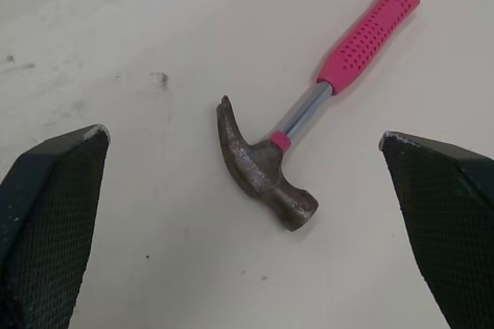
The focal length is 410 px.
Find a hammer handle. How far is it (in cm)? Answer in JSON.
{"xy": [352, 56], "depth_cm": 23.5}
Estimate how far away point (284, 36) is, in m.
0.245
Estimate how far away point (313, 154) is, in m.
0.221
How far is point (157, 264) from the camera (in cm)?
18.8
